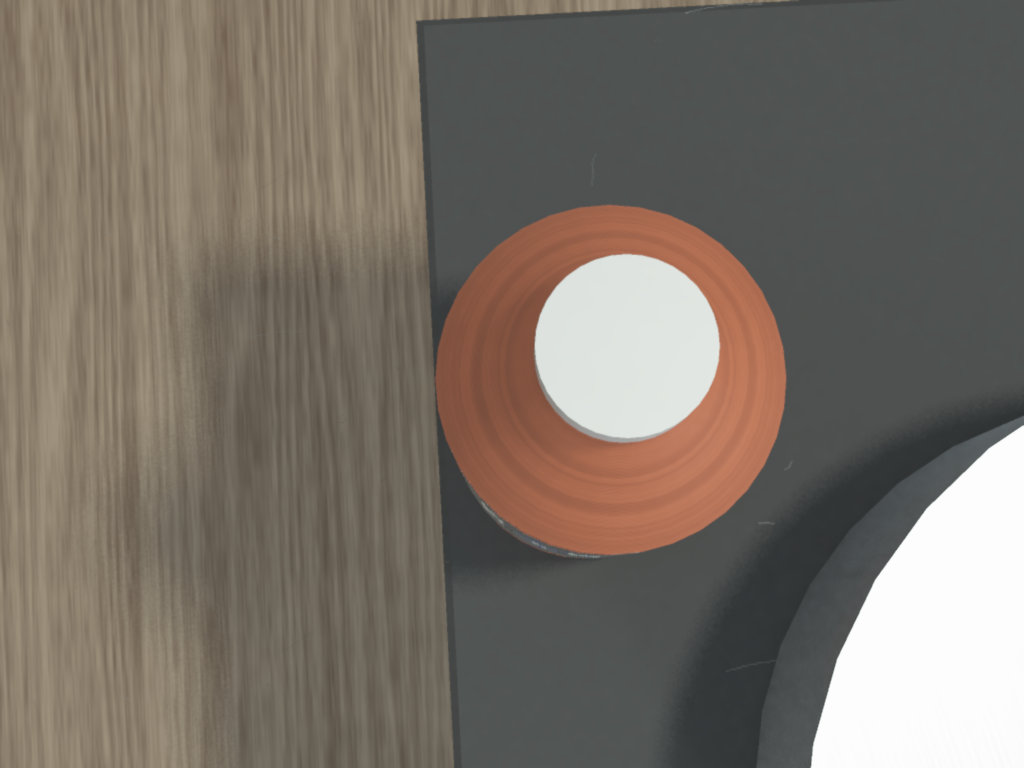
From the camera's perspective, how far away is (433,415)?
4.316ft

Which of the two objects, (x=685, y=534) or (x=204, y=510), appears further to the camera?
(x=204, y=510)

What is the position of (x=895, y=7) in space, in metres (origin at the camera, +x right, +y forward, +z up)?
(0.099, 0.560, 0.097)

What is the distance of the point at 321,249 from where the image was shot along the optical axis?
4.344 ft

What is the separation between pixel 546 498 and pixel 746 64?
198 mm

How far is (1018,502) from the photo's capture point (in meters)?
0.544

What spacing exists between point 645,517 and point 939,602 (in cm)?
16.7

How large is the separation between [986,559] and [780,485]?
0.054 m

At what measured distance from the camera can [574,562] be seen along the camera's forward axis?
1.796ft

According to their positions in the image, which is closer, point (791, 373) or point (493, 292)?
point (493, 292)

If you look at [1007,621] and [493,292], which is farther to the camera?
[1007,621]

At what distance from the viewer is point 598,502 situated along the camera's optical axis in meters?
0.394

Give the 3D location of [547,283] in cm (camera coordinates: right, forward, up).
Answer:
(0.6, 38.7, 1.8)

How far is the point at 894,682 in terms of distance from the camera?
1.771 ft

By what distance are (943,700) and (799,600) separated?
43 millimetres

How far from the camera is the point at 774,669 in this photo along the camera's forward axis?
543mm

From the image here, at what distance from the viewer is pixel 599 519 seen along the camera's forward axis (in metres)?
0.399
